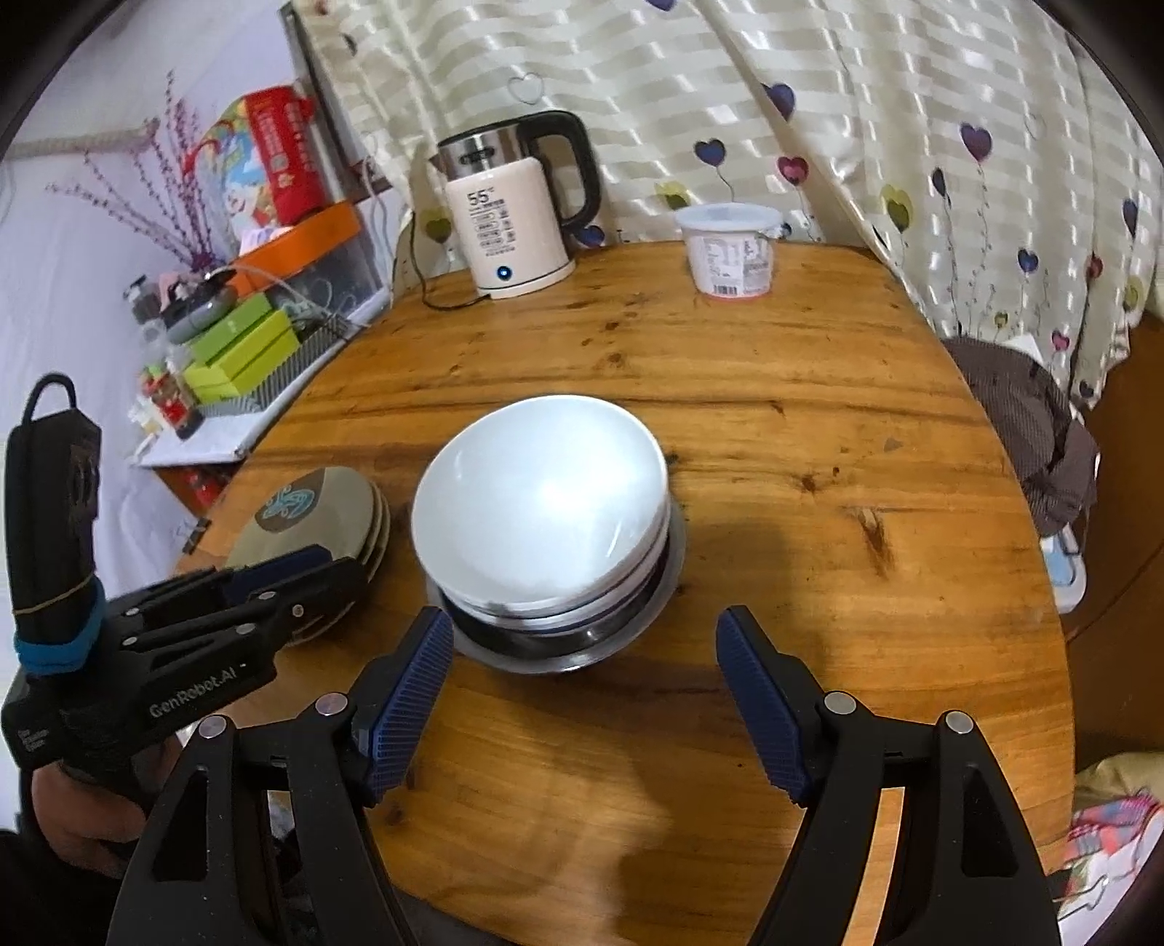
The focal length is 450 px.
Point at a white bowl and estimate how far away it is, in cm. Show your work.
Position in the image: (539, 507)
Edge pixels: (419, 557), (662, 456)
Size in the image = sqrt((662 - 419)^2 + (557 - 456)^2) = 263 px
True size ≈ 10.9 cm
Depth = focal length * true size / size in the image = 450 * 10.9 / 263 = 18.7 cm
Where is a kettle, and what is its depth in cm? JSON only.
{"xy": [499, 192], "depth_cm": 44.5}
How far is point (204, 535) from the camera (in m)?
0.374
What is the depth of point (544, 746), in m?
0.184
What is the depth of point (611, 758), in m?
0.174
